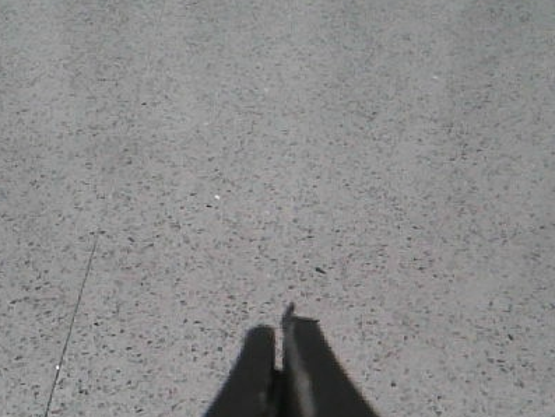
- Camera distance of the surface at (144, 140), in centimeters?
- approximately 44.6 cm
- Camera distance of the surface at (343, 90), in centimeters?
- approximately 49.8 cm
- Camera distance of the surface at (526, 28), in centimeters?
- approximately 57.4 cm
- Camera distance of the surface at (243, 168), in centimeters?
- approximately 43.0 cm
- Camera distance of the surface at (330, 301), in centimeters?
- approximately 35.5 cm
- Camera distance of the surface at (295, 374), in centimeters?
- approximately 9.4 cm
